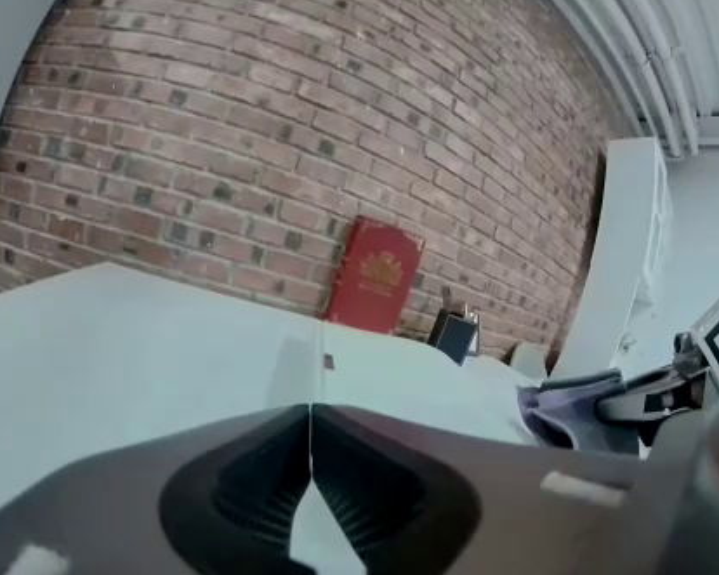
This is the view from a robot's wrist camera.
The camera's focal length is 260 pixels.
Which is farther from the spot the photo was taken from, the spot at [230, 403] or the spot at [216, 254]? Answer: spot at [216, 254]
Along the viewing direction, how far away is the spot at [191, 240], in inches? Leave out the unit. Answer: 19.8
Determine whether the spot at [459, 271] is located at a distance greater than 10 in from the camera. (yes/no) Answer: Yes.
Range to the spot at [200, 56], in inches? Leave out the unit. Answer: 15.9
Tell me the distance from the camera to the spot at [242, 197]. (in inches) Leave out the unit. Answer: 20.8
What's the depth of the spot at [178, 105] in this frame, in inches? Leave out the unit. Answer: 16.4
